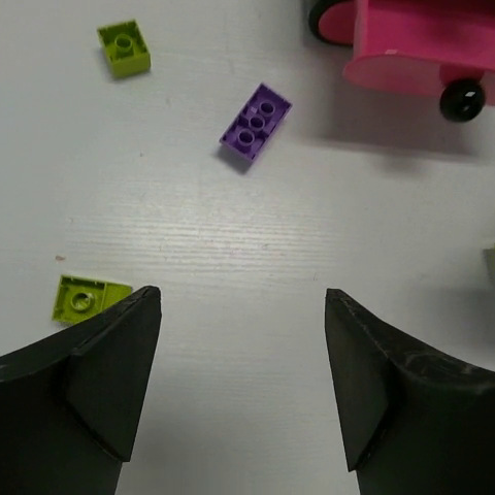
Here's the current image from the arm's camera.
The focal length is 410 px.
**A curtain drawn across the picture starting from the right side would cover which first, the square lime brick seen at (124, 46) or the purple lego seen at (266, 108)?**
The purple lego.

**If the photo were rotated 90 degrees clockwise, would the square lime brick seen at (124, 46) appear below or above the purple lego seen at (266, 108)?**
Above.

